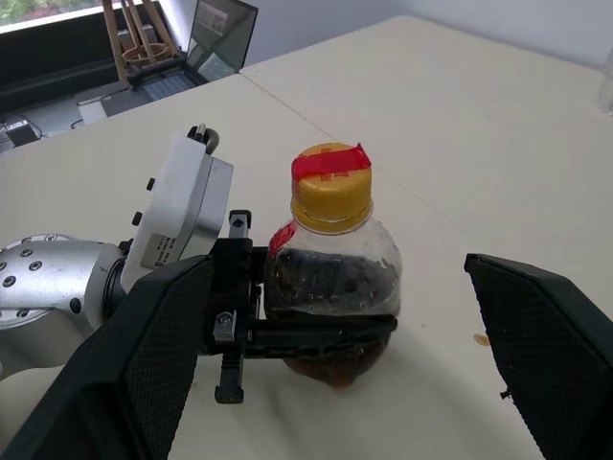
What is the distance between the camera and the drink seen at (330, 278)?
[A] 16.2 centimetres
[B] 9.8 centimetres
A
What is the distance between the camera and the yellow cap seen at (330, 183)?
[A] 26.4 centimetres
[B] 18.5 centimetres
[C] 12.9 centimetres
C
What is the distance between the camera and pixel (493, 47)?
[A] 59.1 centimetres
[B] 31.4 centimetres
A
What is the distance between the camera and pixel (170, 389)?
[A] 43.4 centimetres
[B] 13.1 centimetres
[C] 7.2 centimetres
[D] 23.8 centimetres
C
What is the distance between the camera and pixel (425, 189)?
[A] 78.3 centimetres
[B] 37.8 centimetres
B
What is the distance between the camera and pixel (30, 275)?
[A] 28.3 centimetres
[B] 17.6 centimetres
B
